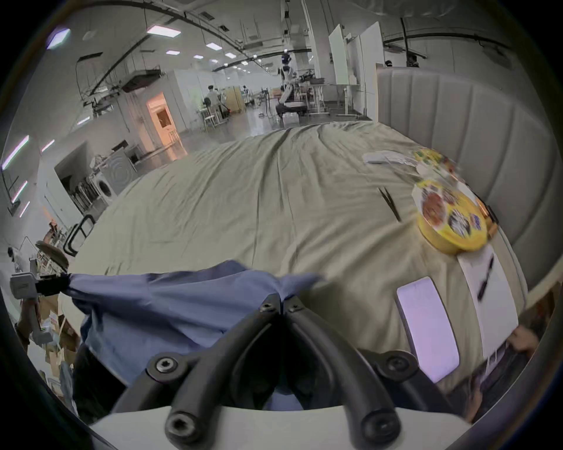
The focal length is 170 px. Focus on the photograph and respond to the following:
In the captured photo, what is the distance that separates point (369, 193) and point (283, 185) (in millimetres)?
223

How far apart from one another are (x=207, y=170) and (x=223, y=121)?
18.261 feet

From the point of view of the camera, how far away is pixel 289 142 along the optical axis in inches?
26.73

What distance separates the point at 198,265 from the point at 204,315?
131mm

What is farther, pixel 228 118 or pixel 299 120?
pixel 228 118

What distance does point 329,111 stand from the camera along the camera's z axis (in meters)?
3.28

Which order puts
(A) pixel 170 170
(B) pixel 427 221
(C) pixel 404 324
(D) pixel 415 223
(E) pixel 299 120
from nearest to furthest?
1. (C) pixel 404 324
2. (B) pixel 427 221
3. (D) pixel 415 223
4. (A) pixel 170 170
5. (E) pixel 299 120

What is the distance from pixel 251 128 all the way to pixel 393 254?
3.95m

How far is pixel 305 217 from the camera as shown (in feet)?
1.12

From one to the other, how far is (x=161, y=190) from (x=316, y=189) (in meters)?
0.68

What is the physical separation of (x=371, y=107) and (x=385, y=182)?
9.852 feet

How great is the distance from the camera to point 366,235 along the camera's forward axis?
0.28 meters

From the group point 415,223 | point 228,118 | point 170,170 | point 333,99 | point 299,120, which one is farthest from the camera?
point 228,118

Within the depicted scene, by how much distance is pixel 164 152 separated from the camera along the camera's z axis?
435.5cm

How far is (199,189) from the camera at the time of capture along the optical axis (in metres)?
0.53

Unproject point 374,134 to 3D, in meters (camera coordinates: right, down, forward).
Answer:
(0.427, -0.420, 0.618)

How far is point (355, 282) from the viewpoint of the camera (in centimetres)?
22.9

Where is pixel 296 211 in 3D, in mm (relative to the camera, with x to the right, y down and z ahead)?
(33, -30, 360)

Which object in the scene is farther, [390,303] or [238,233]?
[238,233]

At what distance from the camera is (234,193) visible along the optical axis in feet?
1.51

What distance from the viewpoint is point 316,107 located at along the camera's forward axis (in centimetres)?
338.7

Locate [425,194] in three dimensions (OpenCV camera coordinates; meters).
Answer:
(0.289, -0.061, 0.249)

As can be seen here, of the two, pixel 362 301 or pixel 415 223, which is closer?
pixel 362 301
